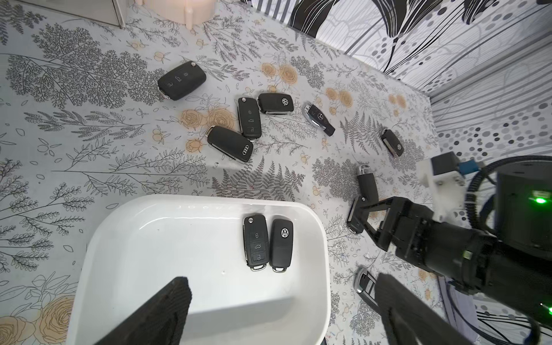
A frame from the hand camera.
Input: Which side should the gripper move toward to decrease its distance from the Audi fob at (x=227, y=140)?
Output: Left
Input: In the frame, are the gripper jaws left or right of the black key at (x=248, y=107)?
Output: Right
